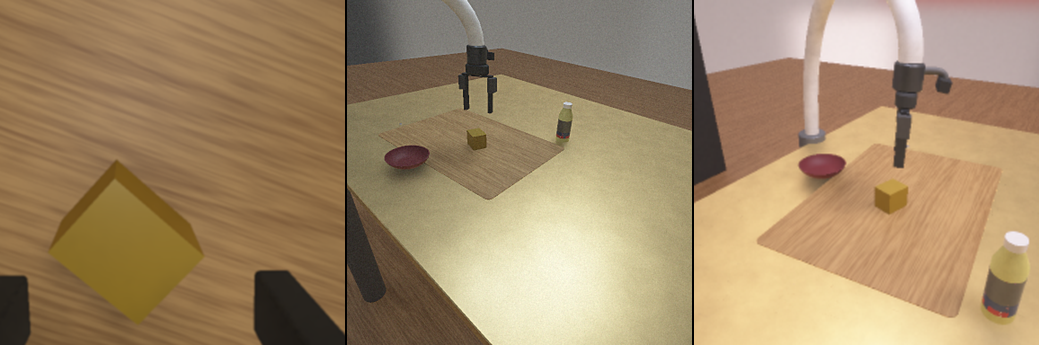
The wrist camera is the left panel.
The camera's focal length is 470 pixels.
Operator: I'd like the distance from the camera to the block at x=126, y=243. I need it in inches. Leave out the unit.
Robot: 8.8
Operator: From the block at x=126, y=243, how far is point x=294, y=16? I need it in inches. Leave out the unit.
Robot: 5.9
Operator: is point x=294, y=16 closer than 20 in to the camera
Return a boolean.
Robot: True
Operator: please estimate depth for point x=153, y=138
I need it in inches. Leave out the unit.
Robot: 10.4
Operator: How distant is point x=42, y=294 from point x=333, y=113? I need it in inches. Leave out the unit.
Robot: 7.8
Operator: In this picture, how far from the camera is point x=333, y=113? I need it in inches. Leave out the unit.
Robot: 10.7
Operator: distance camera point x=12, y=269
I need it in inches. Leave out the unit.
Robot: 10.7
Operator: Depth of point x=42, y=294 from the viewer? I need it in inches. Leave out the unit.
Robot: 10.9
